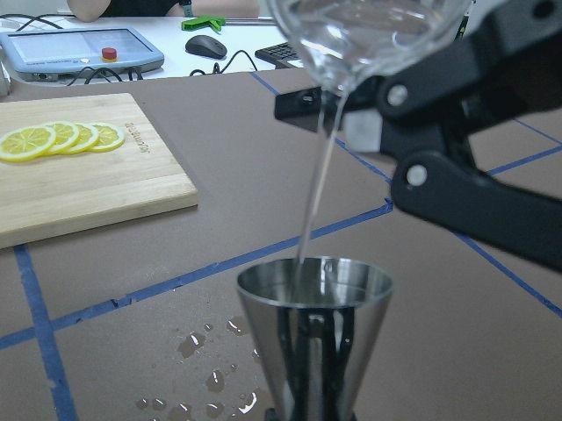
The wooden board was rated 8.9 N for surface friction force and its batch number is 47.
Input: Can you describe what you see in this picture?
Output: A black gripper holds a clear container pouring liquid into a shiny metal cup on a brown table marked with blue lines, with lemon slices on a wooden board and a tablet-like device, mouse and keyboard behind.
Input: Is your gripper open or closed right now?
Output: It appears partly closed, with its fingers around something clear.
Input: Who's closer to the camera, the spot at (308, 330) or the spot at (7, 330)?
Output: the spot at (308, 330)
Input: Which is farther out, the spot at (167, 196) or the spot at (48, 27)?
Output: the spot at (48, 27)
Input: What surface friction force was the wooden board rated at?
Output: The wooden board was rated at 8.9 N.
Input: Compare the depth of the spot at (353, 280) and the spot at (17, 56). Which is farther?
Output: the spot at (17, 56)
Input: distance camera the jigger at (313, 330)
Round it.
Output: 12 centimeters
